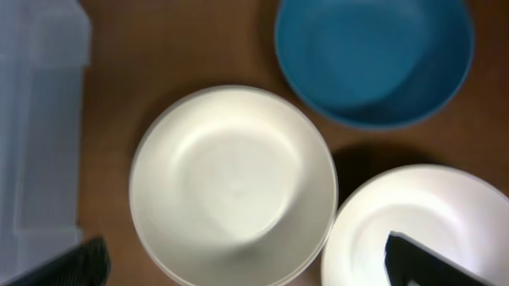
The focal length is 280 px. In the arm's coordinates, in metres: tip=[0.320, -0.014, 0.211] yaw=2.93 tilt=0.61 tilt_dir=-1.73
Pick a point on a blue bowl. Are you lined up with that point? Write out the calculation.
Blue bowl: at (375, 54)
Going straight down, the gripper lands at: (247, 218)
Error right in the image ≈ 0.158 m
Error up in the image ≈ 0.199 m
Image right, in the arm's axes = (cos(yaw), sin(yaw)) = (cos(2.93), sin(2.93)) = (-0.978, 0.210)
Image up, in the arm's axes = (-sin(yaw), cos(yaw)) = (-0.210, -0.978)
Move = error right × image right + error up × image up = 0.158 × (-0.978, 0.210) + 0.199 × (-0.210, -0.978) = (-0.196, -0.161) m
Goal = tip + move = (0.320, -0.014) + (-0.196, -0.161) = (0.124, -0.175) m
Distance to move = √((-0.196)² + (-0.161)²) = 0.254 m
Lined up (within 0.02 m)? 0.254 ≥ 0.02, so no
